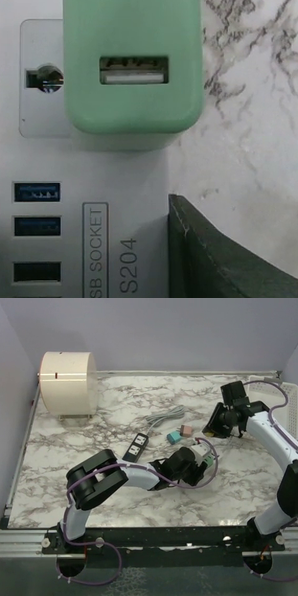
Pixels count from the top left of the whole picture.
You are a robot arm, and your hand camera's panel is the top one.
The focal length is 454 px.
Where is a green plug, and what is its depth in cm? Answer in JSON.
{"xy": [133, 40], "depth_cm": 9.4}
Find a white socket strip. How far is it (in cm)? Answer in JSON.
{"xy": [80, 295], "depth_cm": 12.2}
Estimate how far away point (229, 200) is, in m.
0.168
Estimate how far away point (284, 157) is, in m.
0.173
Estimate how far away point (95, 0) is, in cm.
9.5
